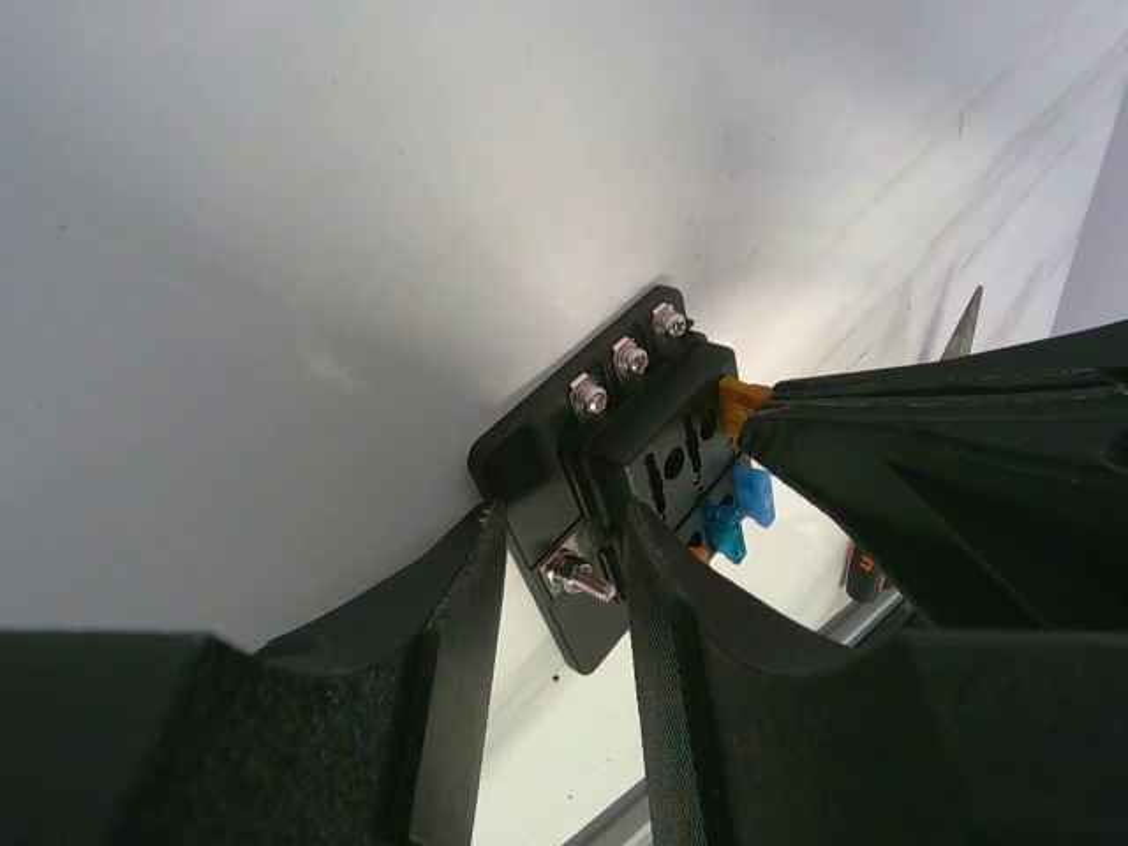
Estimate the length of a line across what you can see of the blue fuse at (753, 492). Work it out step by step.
Actual span ≈ 1.5 cm
Endpoints: (750, 468), (757, 522)
Apparent span = √((757 − 750)² + (522 − 468)²) = 54 px
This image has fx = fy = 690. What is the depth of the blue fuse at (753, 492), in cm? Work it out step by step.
Distance = focal length × actual span / apparent span = 690 × 1.5 / 54 = 19.2 cm
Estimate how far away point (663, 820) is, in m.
0.102
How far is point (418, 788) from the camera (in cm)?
7.9
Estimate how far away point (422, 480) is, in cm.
13.2
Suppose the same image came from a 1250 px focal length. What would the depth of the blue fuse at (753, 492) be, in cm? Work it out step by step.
Distance = focal length × actual span / apparent span = 1250 × 1.5 / 54 = 34.7 cm
